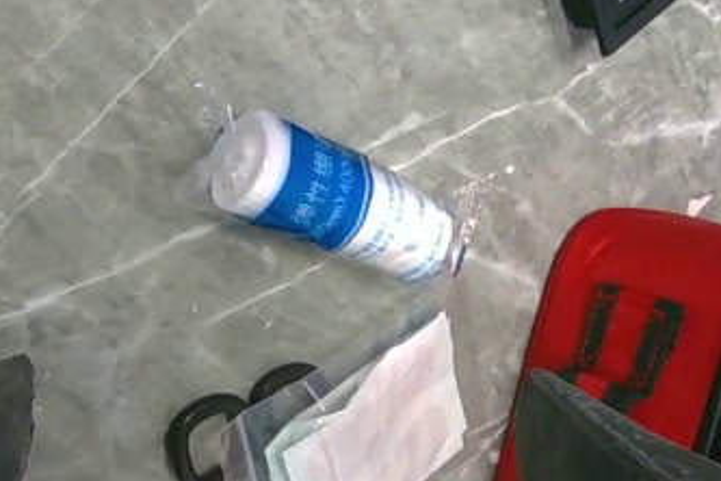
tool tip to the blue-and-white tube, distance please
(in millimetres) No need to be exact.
about 107mm
